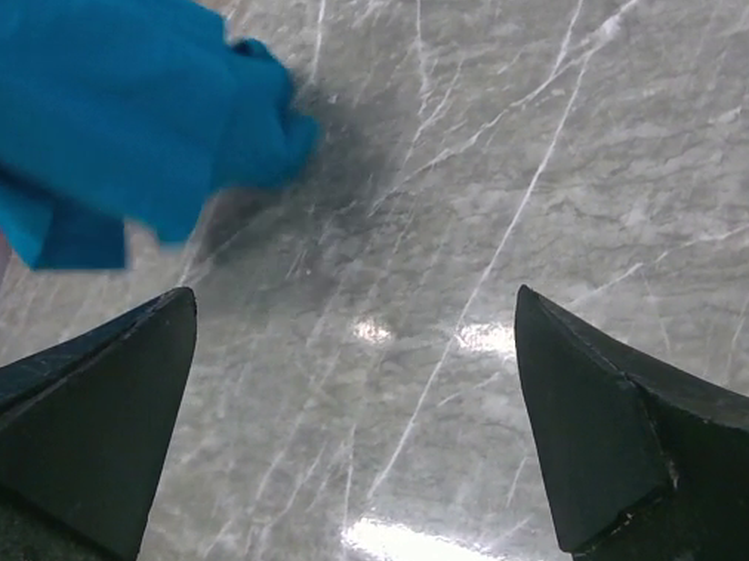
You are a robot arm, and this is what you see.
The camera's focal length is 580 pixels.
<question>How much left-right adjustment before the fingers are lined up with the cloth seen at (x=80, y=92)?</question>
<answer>left by 6.5 inches</answer>
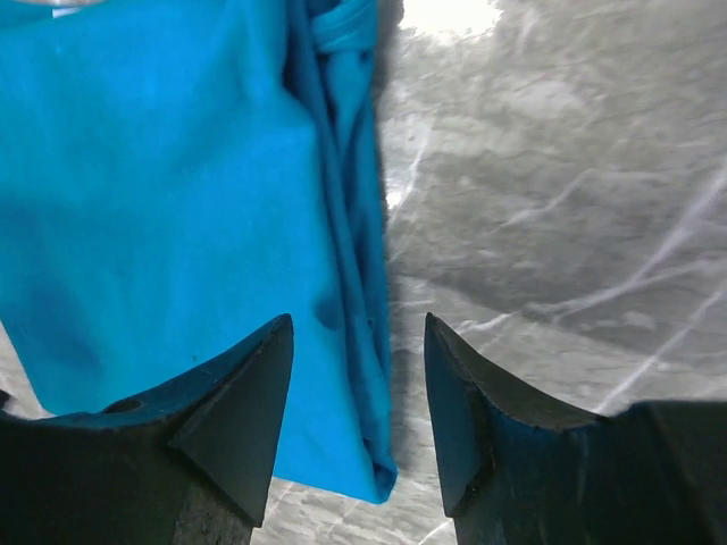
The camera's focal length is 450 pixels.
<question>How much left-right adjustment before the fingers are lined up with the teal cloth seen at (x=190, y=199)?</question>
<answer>left by 2.4 inches</answer>
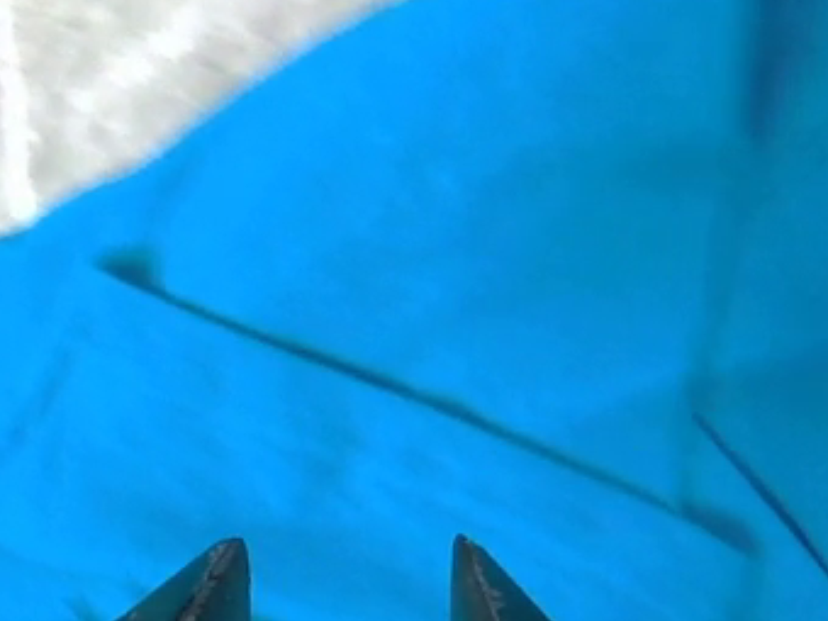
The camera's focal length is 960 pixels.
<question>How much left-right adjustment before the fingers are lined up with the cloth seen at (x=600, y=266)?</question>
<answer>right by 2.0 inches</answer>
